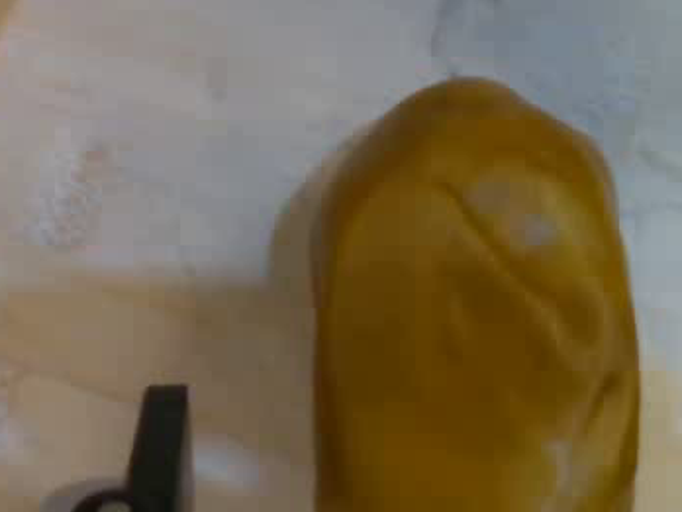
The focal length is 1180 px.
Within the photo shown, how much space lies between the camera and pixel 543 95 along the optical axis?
0.790ft

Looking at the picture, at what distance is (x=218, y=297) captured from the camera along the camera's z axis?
0.780 feet

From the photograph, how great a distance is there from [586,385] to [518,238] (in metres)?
0.024

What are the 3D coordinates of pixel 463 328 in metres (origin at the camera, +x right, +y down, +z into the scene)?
(0.018, 0.011, 0.180)

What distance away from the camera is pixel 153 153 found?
24.0 cm

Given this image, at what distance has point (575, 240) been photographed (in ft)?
0.604

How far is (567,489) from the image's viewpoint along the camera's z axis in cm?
17.7

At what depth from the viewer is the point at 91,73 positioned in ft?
0.795

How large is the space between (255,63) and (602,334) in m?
0.097

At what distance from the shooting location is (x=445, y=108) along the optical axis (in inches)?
7.73

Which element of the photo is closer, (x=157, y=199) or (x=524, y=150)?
(x=524, y=150)

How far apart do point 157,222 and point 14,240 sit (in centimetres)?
3.0

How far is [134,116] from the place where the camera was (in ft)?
0.792

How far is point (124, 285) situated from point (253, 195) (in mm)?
32

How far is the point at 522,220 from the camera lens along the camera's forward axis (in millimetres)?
184

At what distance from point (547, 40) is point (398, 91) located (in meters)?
0.031

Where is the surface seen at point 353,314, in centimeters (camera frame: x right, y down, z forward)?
(0.2, 0.9, 18.4)

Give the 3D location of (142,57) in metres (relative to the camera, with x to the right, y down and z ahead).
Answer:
(-0.041, -0.041, 0.243)

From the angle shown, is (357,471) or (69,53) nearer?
(357,471)

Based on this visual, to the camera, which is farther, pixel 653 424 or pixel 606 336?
pixel 653 424

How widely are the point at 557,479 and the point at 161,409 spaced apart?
5.8 cm
